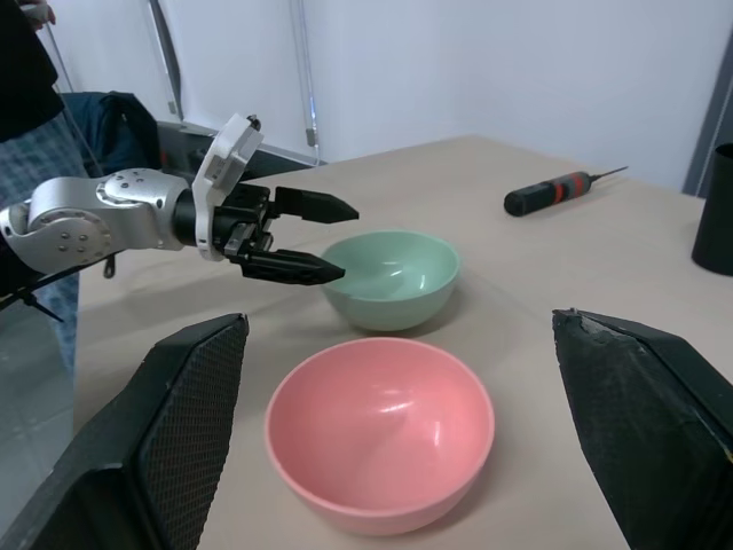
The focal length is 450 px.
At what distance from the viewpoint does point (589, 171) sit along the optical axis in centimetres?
73.8

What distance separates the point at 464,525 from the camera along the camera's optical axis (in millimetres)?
244

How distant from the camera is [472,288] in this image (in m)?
0.45

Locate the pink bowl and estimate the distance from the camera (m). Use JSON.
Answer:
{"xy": [385, 429], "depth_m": 0.303}

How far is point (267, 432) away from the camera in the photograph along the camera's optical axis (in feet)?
0.82

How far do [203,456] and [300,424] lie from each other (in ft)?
0.71

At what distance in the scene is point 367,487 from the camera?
26.5cm

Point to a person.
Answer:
(29, 80)

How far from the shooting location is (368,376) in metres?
0.32

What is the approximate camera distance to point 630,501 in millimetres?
72

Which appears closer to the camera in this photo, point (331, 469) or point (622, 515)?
point (622, 515)

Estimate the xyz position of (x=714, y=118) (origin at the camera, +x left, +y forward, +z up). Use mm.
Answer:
(-574, 726, 253)

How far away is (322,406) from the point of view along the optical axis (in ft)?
0.97

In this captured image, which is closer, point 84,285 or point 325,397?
point 325,397

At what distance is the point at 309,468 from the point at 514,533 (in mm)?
118

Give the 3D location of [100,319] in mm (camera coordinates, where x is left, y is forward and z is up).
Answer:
(255, 439, -44)

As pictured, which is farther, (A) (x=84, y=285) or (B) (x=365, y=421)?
(A) (x=84, y=285)

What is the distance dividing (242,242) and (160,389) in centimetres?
26.8

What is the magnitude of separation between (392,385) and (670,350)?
0.26 m
